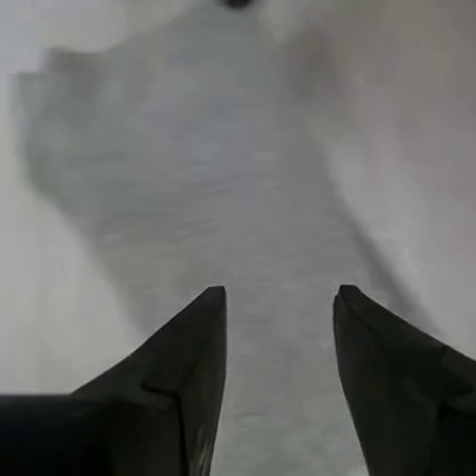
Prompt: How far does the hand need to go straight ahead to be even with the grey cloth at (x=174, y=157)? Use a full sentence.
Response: Along the gripper's pointing direction, the grey cloth at (x=174, y=157) lies ahead of the fingertips by 133 millimeters.

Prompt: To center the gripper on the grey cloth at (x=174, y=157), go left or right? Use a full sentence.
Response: Relative to the gripper, the grey cloth at (x=174, y=157) is on the left.

